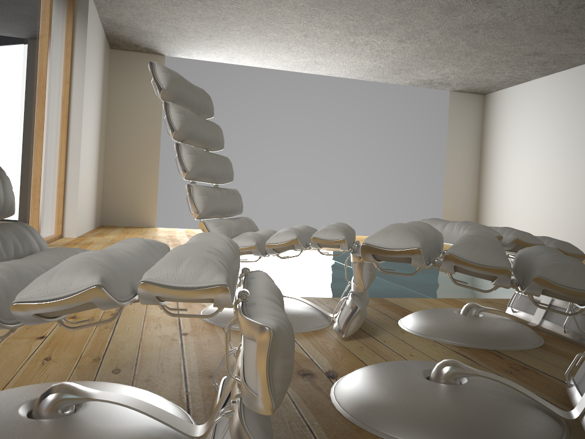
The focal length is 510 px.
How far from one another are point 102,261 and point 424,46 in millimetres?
6057

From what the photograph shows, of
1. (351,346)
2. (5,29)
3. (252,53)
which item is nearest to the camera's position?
(351,346)

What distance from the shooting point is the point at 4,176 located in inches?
44.9

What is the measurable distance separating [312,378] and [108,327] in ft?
2.64

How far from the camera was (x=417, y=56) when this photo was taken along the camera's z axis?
6587 millimetres

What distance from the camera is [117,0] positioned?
17.1 ft

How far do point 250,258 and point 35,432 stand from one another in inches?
127

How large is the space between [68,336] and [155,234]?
177 inches

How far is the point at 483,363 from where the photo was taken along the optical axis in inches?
62.6

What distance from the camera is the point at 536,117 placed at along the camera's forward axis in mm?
7289

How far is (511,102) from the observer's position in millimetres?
7835

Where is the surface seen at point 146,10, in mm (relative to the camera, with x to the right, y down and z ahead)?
(-1573, -2092, 5456)

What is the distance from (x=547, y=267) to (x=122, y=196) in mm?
6791

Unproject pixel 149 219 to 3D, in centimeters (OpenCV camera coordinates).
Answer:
(-203, 22, 719)

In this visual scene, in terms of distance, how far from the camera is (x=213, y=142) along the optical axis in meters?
2.24

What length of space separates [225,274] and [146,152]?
22.3ft

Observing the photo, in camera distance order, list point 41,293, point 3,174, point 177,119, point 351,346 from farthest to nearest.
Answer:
1. point 177,119
2. point 351,346
3. point 3,174
4. point 41,293

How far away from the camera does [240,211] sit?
2342 mm

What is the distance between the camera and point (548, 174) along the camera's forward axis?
23.0 feet

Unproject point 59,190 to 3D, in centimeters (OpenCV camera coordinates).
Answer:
(-221, -14, 481)

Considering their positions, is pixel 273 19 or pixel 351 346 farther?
pixel 273 19

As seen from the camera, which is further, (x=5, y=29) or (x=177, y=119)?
(x=5, y=29)
